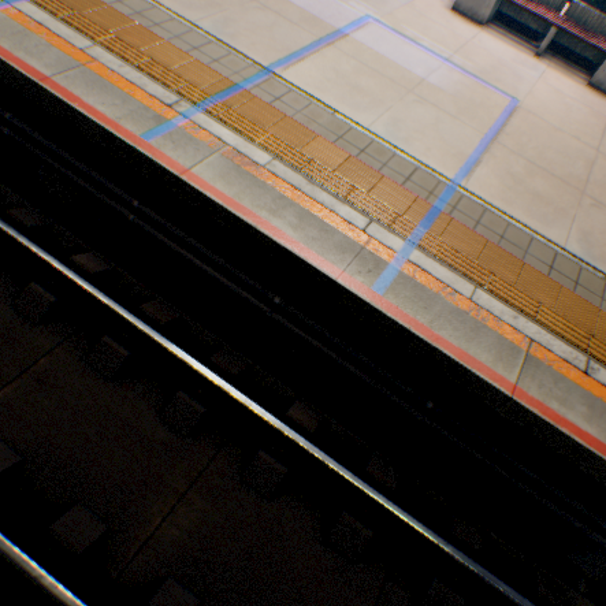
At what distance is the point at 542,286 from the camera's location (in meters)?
5.05

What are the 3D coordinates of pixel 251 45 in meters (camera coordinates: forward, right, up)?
(6.55, -0.75, 3.74)

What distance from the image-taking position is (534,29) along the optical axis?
9.36 m

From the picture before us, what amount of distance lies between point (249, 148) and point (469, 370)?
349cm

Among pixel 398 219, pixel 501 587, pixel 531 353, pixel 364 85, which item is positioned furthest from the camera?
pixel 364 85

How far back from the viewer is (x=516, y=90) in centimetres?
792

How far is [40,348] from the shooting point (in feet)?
15.0

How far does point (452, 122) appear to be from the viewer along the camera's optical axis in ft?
22.0

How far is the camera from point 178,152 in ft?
16.2

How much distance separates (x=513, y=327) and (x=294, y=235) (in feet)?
8.22

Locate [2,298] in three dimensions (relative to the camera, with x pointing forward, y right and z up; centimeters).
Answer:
(478, -322, 4)

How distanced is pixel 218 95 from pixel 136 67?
1043 mm

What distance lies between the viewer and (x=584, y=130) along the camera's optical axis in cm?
768

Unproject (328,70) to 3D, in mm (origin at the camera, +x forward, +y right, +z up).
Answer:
(6701, 395, 3475)

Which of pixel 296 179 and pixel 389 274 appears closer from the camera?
pixel 389 274

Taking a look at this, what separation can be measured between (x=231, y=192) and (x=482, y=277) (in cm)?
292

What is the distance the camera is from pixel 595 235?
5878 mm

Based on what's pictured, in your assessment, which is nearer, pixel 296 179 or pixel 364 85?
pixel 296 179

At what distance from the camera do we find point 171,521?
3914 mm

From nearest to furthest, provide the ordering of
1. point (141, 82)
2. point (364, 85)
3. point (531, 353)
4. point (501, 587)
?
point (501, 587) < point (531, 353) < point (141, 82) < point (364, 85)

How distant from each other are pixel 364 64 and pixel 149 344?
5.49 metres

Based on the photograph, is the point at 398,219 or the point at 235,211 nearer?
the point at 235,211

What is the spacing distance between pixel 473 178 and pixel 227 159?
3306 mm
